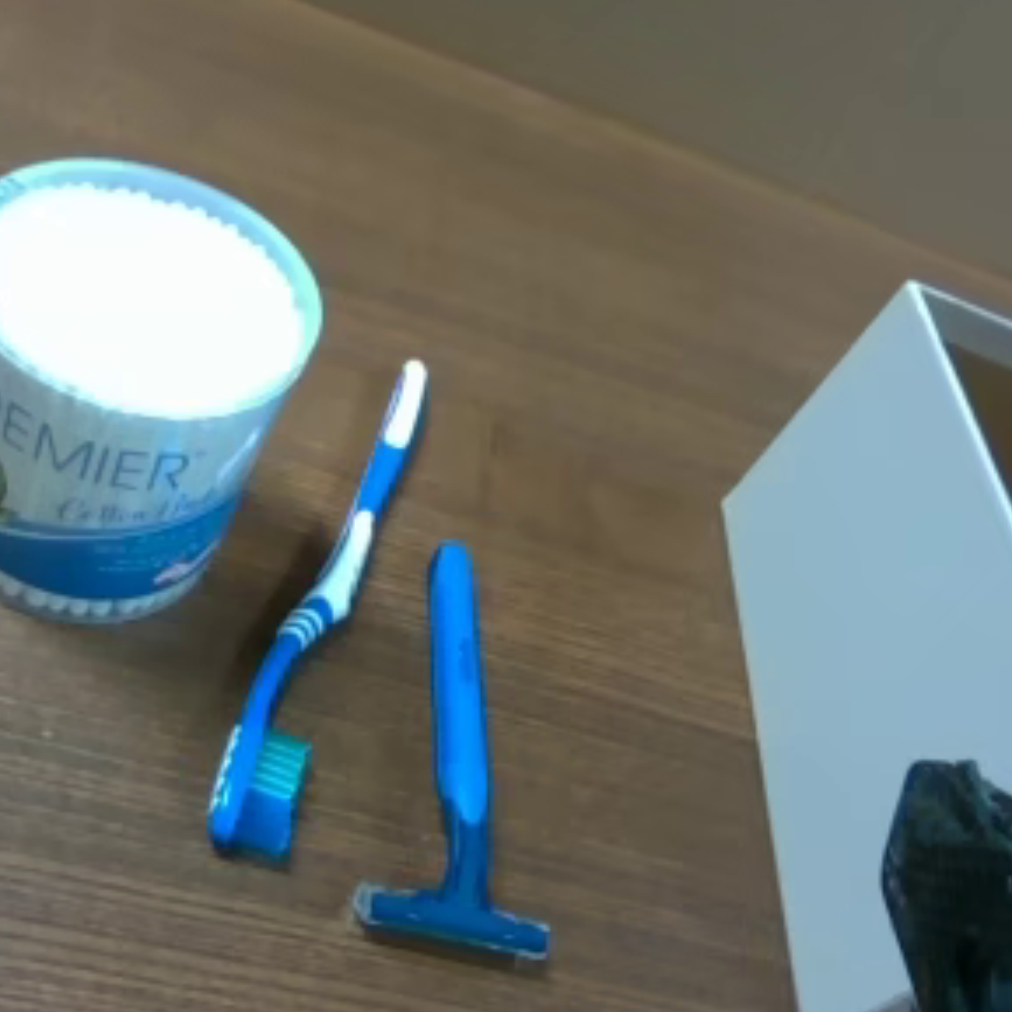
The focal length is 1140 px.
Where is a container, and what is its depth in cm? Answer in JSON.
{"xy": [85, 484], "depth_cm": 23.8}
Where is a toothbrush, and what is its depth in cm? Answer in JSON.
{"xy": [264, 758], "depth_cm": 25.4}
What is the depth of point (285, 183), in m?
0.450
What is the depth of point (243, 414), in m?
0.238
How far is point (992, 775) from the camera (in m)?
0.243
